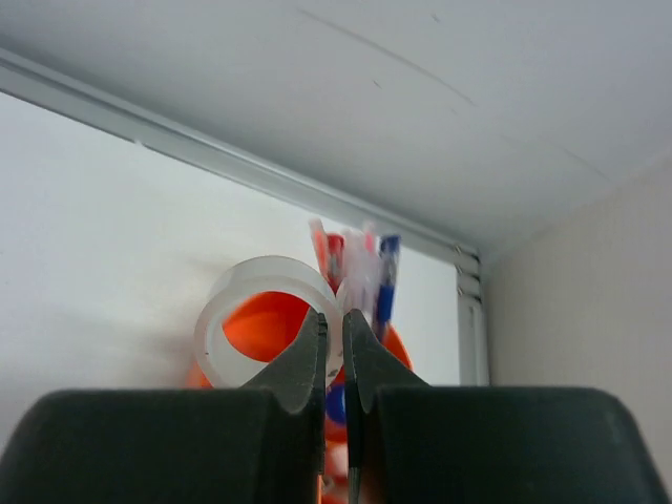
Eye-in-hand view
depth of the surface at 159,58: 36 centimeters
distance camera to the surface at 298,239: 40 centimeters
more distant of the surface at 280,44 / the surface at 488,295: The surface at 488,295
